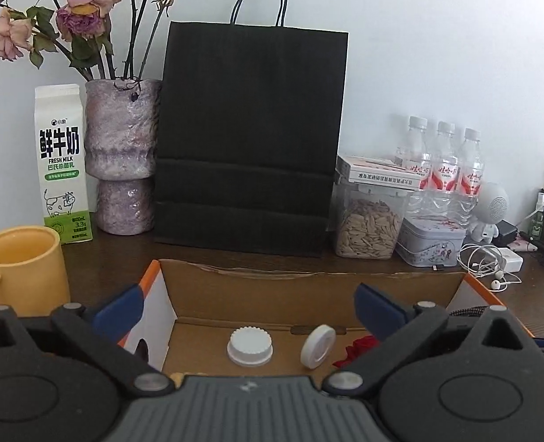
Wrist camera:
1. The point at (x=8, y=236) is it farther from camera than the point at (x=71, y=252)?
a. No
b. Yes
a
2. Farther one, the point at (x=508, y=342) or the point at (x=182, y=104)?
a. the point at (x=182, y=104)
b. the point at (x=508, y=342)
a
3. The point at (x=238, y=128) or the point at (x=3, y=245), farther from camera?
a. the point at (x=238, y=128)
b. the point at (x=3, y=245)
a
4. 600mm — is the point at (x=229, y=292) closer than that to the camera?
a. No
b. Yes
b
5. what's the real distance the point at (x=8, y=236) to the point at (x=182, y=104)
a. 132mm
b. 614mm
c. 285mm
c
